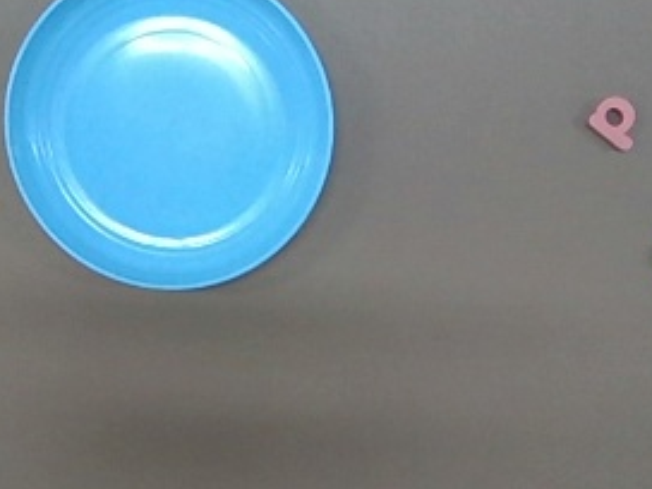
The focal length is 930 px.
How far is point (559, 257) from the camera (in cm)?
59.6
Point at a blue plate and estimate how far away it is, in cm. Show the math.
Pixel: (166, 106)
Opposite edges: (5, 123), (331, 123)
Apparent size = 331 - 5 = 326 px
Actual size ≈ 19.6 cm
Distance from the camera = focal length * actual size / apparent size = 930 * 19.6 / 326 = 55.9 cm
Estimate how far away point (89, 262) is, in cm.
57.8
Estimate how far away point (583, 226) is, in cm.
59.1
